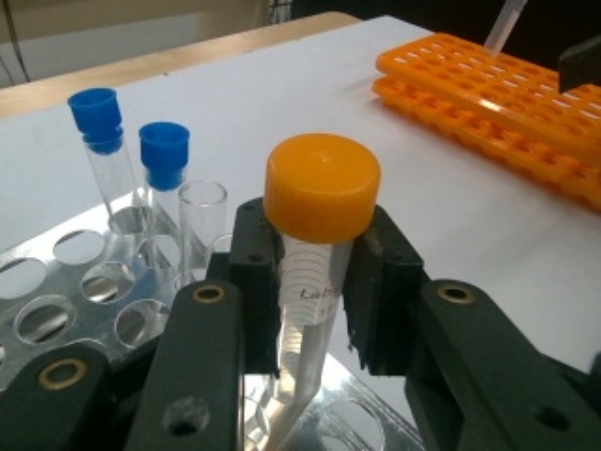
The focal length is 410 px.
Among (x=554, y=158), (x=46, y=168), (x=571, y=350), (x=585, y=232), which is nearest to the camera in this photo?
(x=571, y=350)

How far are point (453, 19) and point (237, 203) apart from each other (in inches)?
45.37

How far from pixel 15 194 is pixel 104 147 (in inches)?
7.13

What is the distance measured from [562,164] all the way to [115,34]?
2.27 metres

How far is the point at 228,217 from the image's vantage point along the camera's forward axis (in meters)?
0.28

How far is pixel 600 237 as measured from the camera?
31.7 centimetres

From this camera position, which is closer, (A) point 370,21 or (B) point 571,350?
(B) point 571,350

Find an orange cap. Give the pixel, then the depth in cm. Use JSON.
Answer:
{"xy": [322, 188], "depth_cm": 7.9}

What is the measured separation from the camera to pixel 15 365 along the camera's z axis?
0.12 meters

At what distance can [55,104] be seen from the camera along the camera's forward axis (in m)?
0.40

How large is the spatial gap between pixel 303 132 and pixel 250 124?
0.05 m

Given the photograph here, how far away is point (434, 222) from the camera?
30.7 centimetres

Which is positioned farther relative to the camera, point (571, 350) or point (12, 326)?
point (571, 350)

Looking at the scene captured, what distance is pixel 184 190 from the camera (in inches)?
5.00

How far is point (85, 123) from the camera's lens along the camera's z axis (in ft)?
0.43

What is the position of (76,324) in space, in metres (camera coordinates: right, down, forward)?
(-0.074, 0.033, 0.129)

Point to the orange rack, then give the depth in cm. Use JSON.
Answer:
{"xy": [524, 104], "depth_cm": 35.5}

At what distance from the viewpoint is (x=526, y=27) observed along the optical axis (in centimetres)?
105.5

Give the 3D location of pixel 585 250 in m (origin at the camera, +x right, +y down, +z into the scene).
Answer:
(0.200, 0.018, 0.305)
